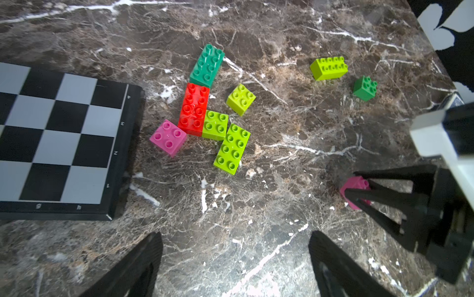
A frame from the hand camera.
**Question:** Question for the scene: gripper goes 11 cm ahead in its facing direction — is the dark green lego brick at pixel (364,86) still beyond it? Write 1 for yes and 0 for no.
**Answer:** 1

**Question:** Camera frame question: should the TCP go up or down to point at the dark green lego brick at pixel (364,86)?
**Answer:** up

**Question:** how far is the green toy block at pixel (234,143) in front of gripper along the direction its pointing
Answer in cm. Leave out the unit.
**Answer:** 15

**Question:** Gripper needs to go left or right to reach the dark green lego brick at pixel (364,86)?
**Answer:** right

